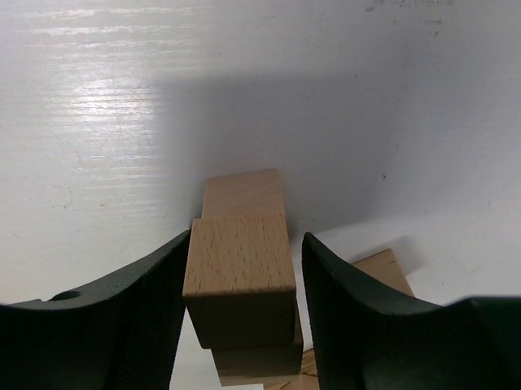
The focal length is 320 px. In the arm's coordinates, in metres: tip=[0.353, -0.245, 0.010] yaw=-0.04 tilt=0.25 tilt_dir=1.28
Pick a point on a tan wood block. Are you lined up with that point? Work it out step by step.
Tan wood block: at (240, 256)
Spot straight below the gripper: (246, 234)
Offset right in the image ≈ -0.002 m
Offset up in the image ≈ 0.037 m (as if seen from straight overhead; perspective puts the point's pixel below the landing spot)
Image right, in the arm's axes = (cos(yaw), sin(yaw)) = (cos(-0.04), sin(-0.04)) = (0.999, -0.040)
Image up, in the arm's axes = (-sin(yaw), cos(yaw)) = (0.040, 0.999)
Move = offset right × image right + offset up × image up = -0.002 × (0.999, -0.040) + 0.037 × (0.040, 0.999) = (-0.001, 0.037) m
Target = tip + move = (0.353, -0.245) + (-0.001, 0.037) = (0.352, -0.208) m
Distance to move = √((-0.001)² + 0.037²) = 0.037 m
Lined up (within 0.02 m)? 0.037 ≥ 0.02, so no
